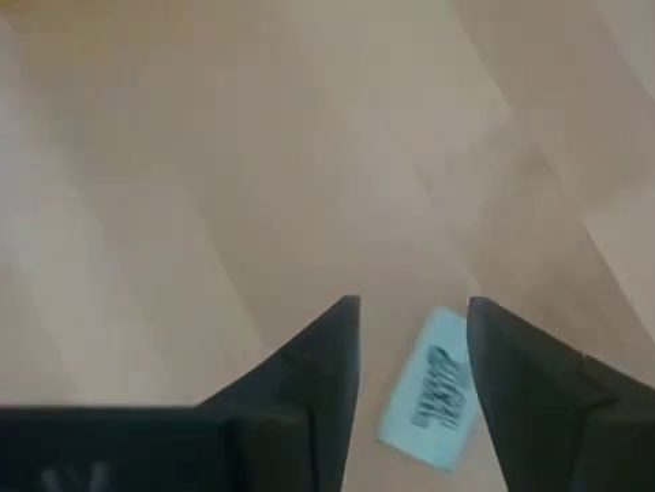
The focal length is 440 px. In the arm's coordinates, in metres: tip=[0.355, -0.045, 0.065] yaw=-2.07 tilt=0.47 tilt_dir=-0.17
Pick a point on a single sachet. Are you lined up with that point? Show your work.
Single sachet: at (430, 390)
Spot straight below the gripper: (422, 304)
Error right in the picture ≈ 0.003 m
Error up in the picture ≈ -0.035 m
Picture right, in the arm's axes = (cos(yaw), sin(yaw)) = (cos(-2.07), sin(-2.07)) = (-0.479, -0.878)
Picture up, in the arm's axes = (-sin(yaw), cos(yaw)) = (0.878, -0.479)
Move = error right * picture right + error up * picture up = 0.003 * (-0.479, -0.878) + (-0.035) * (0.878, -0.479) = (-0.032, 0.014) m
Target = tip + move = (0.355, -0.045) + (-0.032, 0.014) = (0.323, -0.031) m
Distance to move = sqrt((-0.032)^2 + 0.014^2) = 0.035 m
Lined up (within 0.02 m)? 0.035 >= 0.02, so no
